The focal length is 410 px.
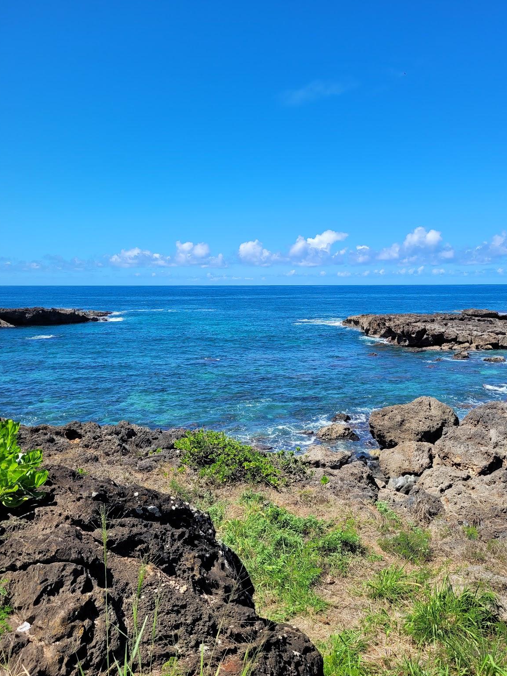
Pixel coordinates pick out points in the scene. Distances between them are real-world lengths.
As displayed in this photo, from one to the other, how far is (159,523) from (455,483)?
10.8m

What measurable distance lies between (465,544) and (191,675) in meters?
6.77

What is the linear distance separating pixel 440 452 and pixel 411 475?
1.44m

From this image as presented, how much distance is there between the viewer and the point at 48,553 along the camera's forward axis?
3.84 meters

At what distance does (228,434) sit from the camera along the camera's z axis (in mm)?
18876

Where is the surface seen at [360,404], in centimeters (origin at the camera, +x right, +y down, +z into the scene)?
(625, 389, 2416)

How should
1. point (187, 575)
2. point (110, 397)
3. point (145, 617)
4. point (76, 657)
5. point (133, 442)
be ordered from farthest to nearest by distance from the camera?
point (110, 397)
point (133, 442)
point (187, 575)
point (145, 617)
point (76, 657)

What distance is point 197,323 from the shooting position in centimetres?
7072

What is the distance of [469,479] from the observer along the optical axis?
1323 cm

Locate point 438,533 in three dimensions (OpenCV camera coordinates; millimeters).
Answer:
(3952, 4174, 8789)

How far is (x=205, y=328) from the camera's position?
63.6 m

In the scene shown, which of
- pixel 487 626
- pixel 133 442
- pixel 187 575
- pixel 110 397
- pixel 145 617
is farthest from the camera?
pixel 110 397

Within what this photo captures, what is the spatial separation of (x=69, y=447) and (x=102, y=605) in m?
11.2

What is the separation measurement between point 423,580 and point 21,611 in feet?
18.9

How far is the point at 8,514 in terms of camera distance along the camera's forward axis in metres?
4.40

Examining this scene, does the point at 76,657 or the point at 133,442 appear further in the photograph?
the point at 133,442

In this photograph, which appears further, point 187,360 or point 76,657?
point 187,360

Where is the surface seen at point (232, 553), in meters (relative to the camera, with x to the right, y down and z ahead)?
(-0.27, 2.77, 5.31)

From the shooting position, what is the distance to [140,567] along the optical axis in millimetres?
4090

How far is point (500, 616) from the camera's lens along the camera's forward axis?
537cm

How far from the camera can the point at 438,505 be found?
10307mm

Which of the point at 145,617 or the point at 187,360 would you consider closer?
the point at 145,617

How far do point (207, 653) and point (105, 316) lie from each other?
81.6 meters
